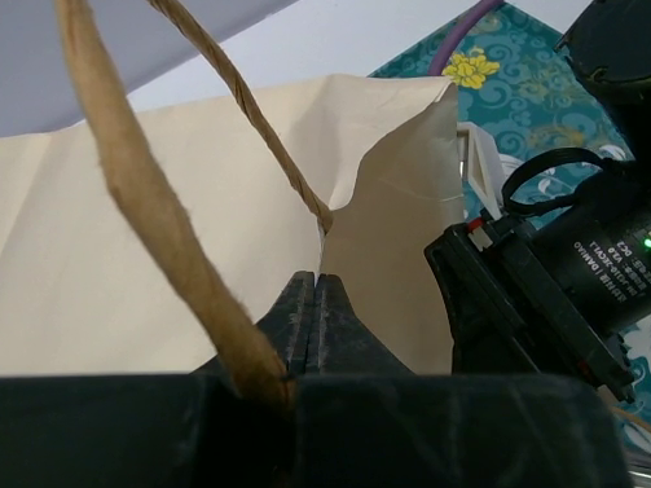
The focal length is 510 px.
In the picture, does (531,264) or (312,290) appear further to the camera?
(531,264)

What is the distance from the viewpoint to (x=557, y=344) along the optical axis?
0.619 ft

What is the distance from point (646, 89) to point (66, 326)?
38.8 centimetres

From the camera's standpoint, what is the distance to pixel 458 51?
486mm

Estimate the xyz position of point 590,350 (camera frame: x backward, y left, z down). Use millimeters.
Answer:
(-181, -96, 38)

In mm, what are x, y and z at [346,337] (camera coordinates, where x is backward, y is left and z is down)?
(-96, -4, 17)

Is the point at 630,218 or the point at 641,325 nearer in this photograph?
the point at 630,218

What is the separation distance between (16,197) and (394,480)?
0.513 meters

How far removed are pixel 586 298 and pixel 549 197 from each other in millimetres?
227

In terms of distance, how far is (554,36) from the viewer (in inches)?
18.45

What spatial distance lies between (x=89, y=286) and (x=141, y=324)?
0.062 meters

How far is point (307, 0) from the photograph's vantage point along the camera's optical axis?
55.6 cm

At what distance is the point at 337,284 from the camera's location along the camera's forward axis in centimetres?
13.3

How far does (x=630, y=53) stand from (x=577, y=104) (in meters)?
0.321

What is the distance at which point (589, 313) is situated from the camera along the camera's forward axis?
19.2 cm

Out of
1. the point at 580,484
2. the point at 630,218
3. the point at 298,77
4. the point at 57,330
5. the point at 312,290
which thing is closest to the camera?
the point at 580,484

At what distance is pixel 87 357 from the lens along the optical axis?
36.6 cm

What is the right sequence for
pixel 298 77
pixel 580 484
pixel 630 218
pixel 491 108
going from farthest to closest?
pixel 298 77 → pixel 491 108 → pixel 630 218 → pixel 580 484

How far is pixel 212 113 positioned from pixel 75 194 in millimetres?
139

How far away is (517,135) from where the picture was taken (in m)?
0.430

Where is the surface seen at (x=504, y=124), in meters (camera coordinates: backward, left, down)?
(-0.437, -0.157, -0.105)

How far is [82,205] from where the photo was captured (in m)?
0.434

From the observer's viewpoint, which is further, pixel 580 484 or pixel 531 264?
pixel 531 264
